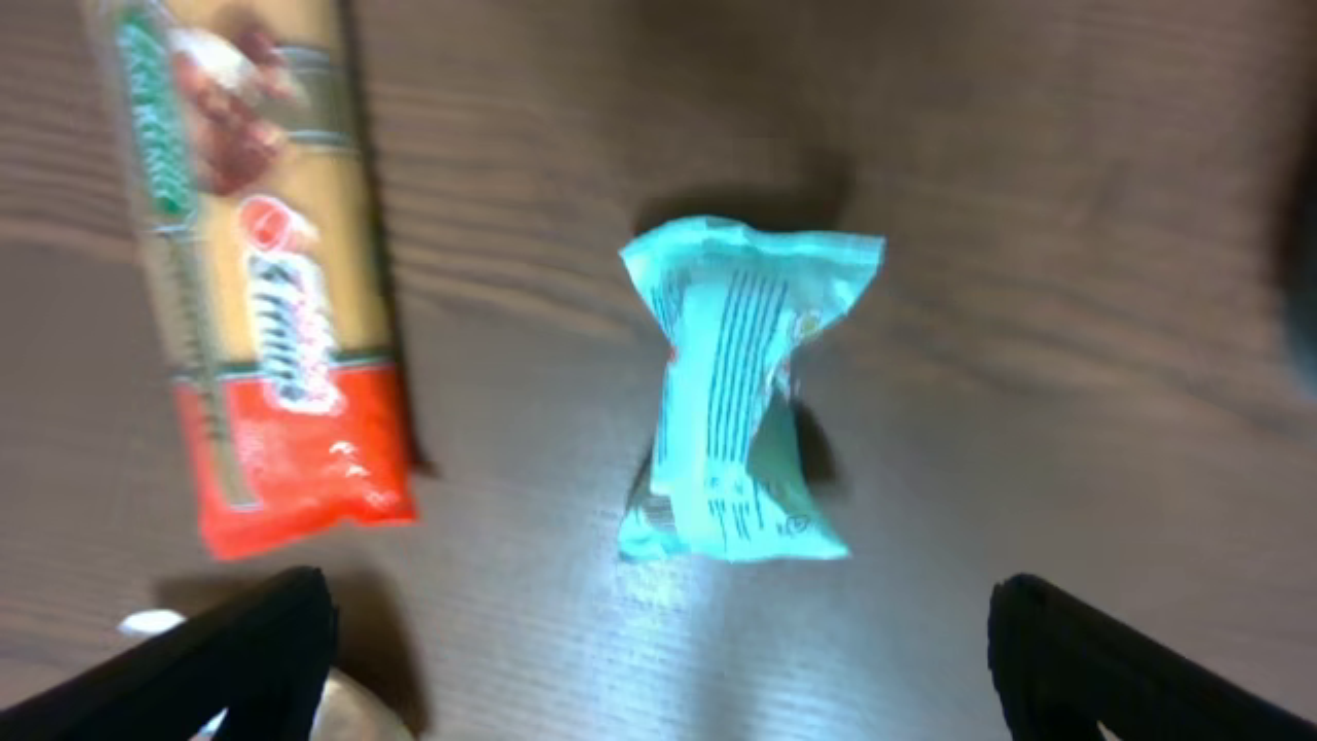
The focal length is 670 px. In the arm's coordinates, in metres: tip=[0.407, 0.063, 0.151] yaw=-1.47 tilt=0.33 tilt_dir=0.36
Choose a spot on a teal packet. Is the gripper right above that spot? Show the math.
Teal packet: at (748, 289)
Going straight down, the gripper lands at: (692, 431)
Error right in the image: about 0.016 m
Error up in the image: about 0.044 m
Image right, in the arm's axes = (cos(yaw), sin(yaw)) = (cos(-1.47), sin(-1.47)) = (0.101, -0.995)
Image up, in the arm's axes = (-sin(yaw), cos(yaw)) = (0.995, 0.101)
Move = error right * image right + error up * image up = 0.016 * (0.101, -0.995) + 0.044 * (0.995, 0.101) = (0.045, -0.011) m
Goal = tip + move = (0.407, 0.063) + (0.045, -0.011) = (0.452, 0.052) m
Distance to move = sqrt(0.045^2 + (-0.011)^2) = 0.046 m
Lined up (within 0.02 m)? 0.046 >= 0.02, so no
